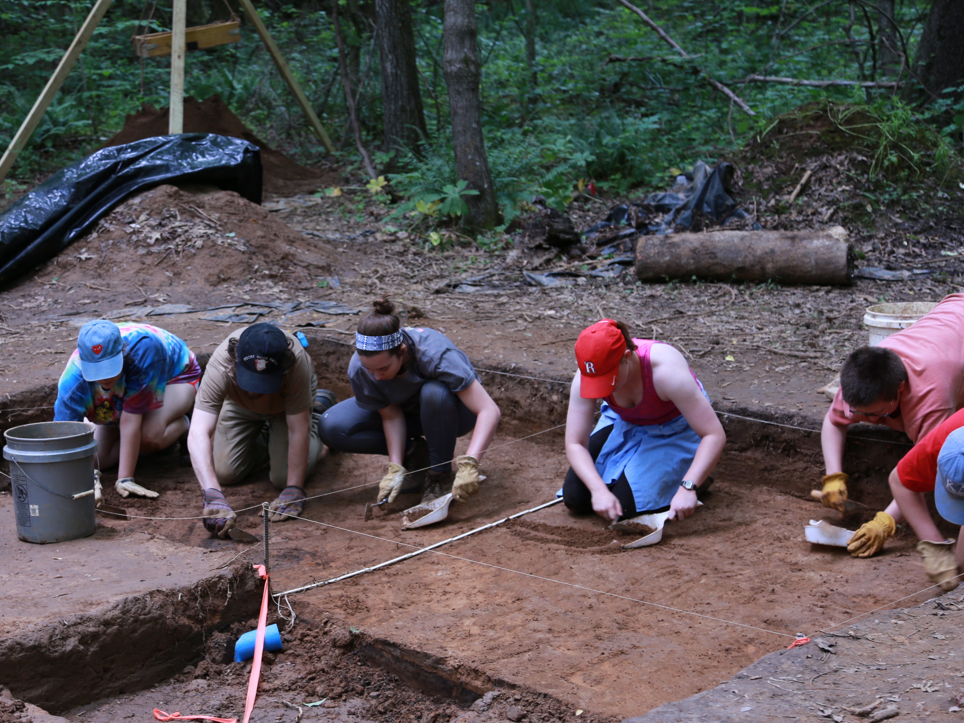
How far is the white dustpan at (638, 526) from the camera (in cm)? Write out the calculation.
Edges: (609, 528), (670, 515)
Real size ≈ 25.8 cm
Size in pixels = √((670 − 609)² + (528 − 515)²) = 62 px
Focal length ≈ 930 px
Depth = focal length × real size / size in pixels = 930 × 25.8 / 62 = 387.0 cm
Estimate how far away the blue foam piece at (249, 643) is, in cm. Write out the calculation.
Edges: (234, 649), (280, 636)
Real size ≈ 16.8 cm
Size in pixels = √((280 − 234)² + (649 − 636)²) = 48 px
Depth = focal length × real size / size in pixels = 930 × 16.8 / 48 = 325.5 cm
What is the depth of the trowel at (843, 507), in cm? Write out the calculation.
Edges: (811, 490), (865, 511)
Real size ≈ 24.2 cm
Size in pixels = √((865 − 811)² + (511 − 490)²) = 58 px
Depth = focal length × real size / size in pixels = 930 × 24.2 / 58 = 388.0 cm
